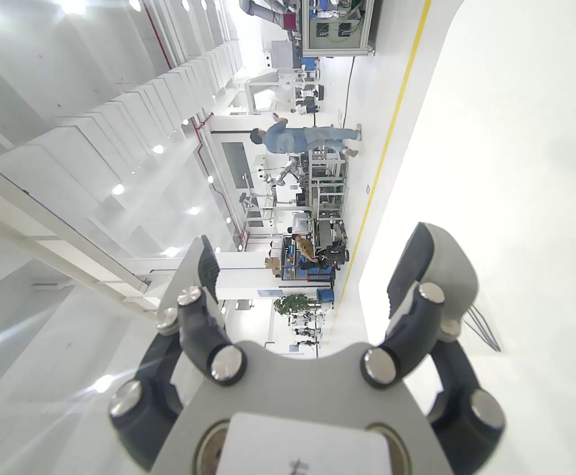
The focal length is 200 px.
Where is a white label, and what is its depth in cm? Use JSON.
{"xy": [261, 444], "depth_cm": 4.5}
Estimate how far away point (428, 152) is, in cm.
42.6
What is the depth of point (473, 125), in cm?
31.0
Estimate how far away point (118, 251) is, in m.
3.74
